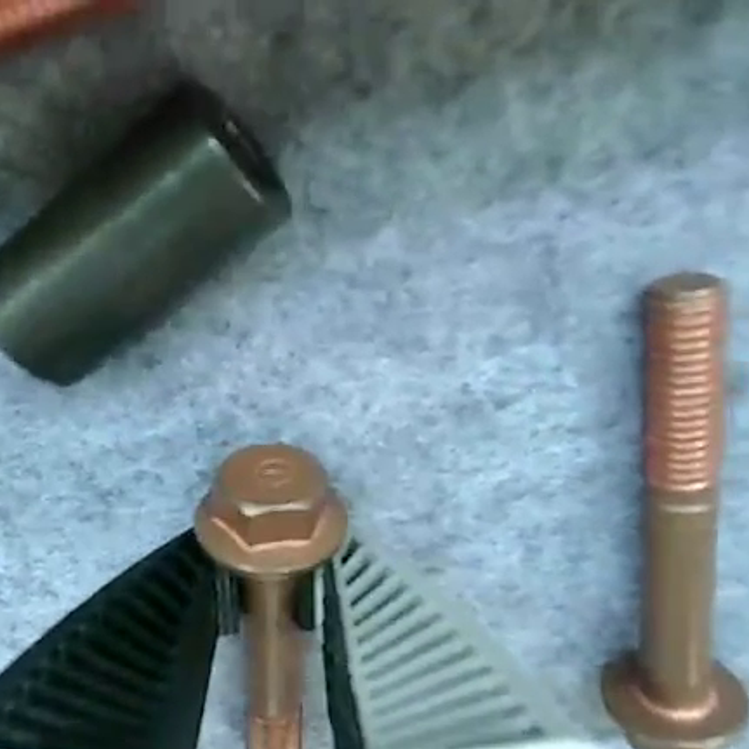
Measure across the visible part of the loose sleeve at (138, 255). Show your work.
Actual size: about 1.7 cm
Edge pixels: (73, 180), (180, 303)
Size in the image = sqrt((180 - 73)^2 + (303 - 180)^2) = 163 px
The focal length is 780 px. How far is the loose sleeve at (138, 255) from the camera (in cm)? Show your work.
Depth = focal length * actual size / size in the image = 780 * 1.7 / 163 = 8.1 cm
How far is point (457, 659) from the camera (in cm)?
9.2
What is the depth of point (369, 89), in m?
0.085
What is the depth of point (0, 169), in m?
0.091
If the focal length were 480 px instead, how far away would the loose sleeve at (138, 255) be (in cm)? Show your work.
Depth = focal length * actual size / size in the image = 480 * 1.7 / 163 = 5.0 cm
